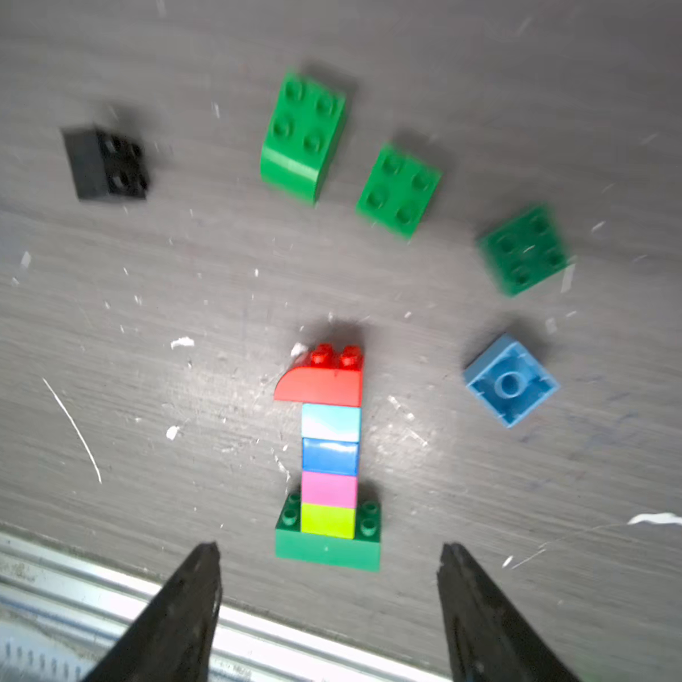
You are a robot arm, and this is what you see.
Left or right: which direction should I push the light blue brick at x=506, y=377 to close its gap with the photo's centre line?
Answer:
left
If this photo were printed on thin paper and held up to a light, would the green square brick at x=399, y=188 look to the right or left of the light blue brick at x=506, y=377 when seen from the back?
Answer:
right
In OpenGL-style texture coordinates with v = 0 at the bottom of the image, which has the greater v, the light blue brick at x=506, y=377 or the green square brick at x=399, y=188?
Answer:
the green square brick
